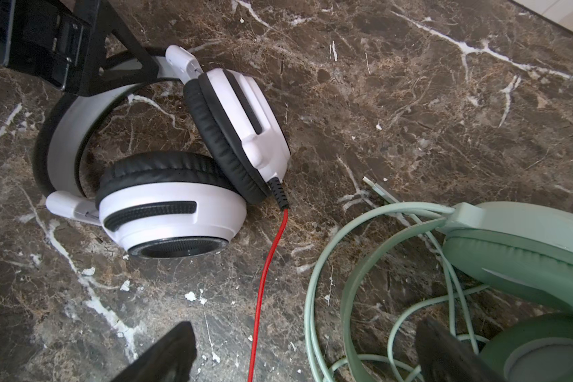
Q: From the camera's view, which side of the mint-green headphones at (x=546, y=254) should you push, right or left, to slide it toward the white headphones at (x=178, y=201)?
A: right
Q: If the image is cropped to the columns between its left edge and the mint-green headphones at (x=546, y=254)'s center, is the white headphones at (x=178, y=201)'s center inside the crop?
A: yes
